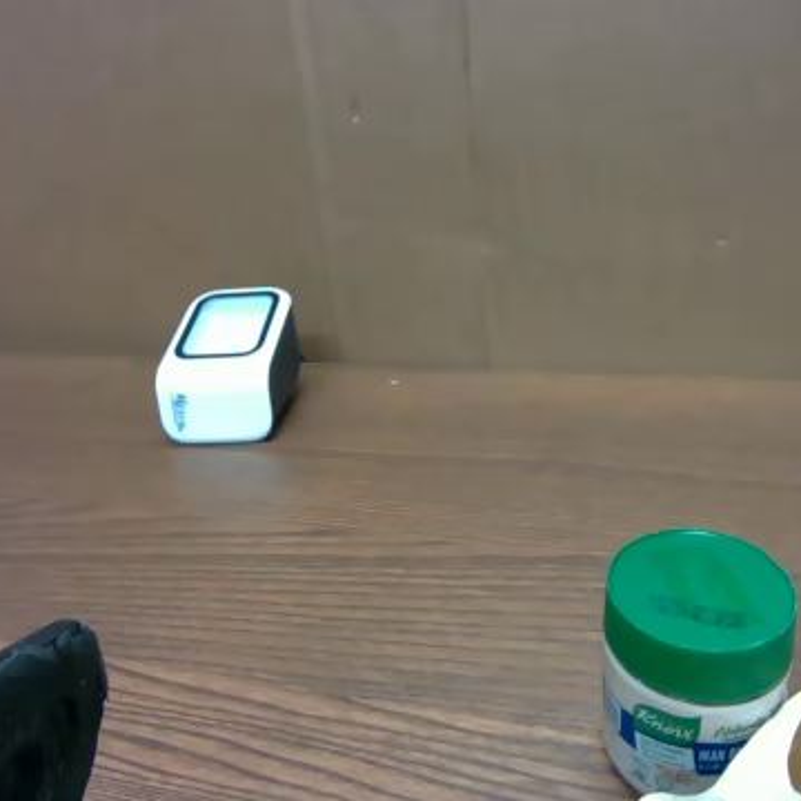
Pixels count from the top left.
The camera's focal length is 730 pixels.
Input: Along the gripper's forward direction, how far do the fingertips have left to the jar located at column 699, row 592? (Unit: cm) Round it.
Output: 13 centimeters
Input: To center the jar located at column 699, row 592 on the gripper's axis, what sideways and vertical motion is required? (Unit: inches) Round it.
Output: Right: 3 inches, down: 4 inches
